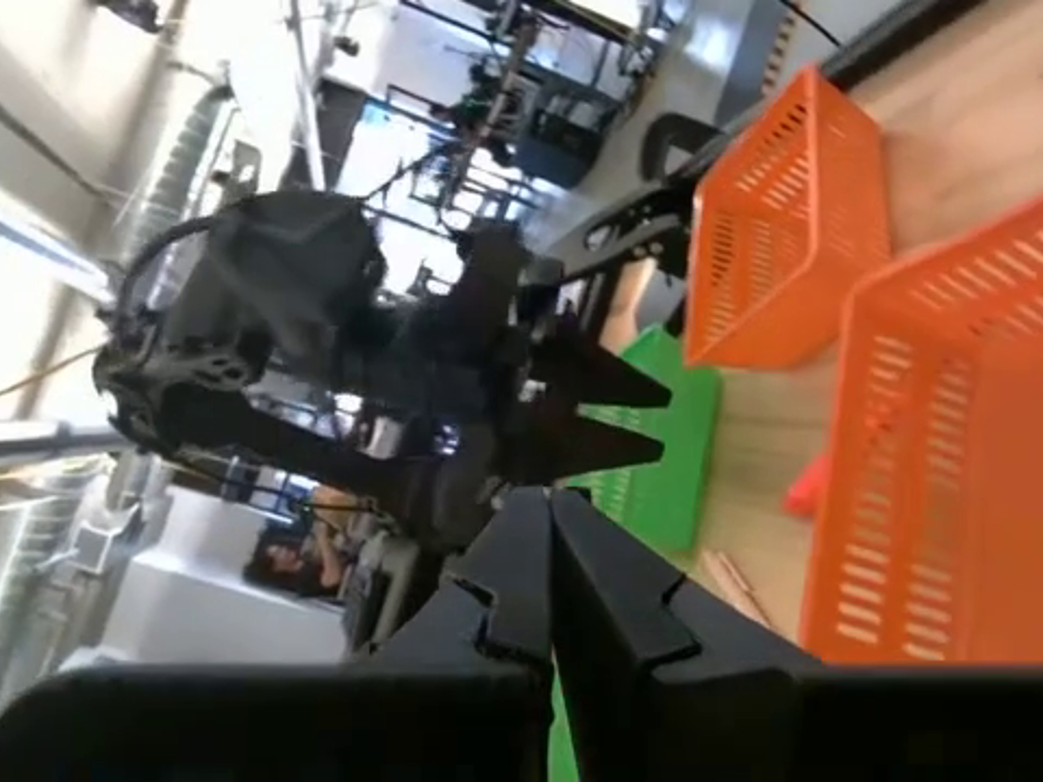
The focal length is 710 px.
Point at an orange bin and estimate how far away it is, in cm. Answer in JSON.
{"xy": [787, 242], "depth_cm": 45.3}
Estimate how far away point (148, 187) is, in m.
3.856
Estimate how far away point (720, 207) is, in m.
0.467
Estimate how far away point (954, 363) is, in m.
0.262
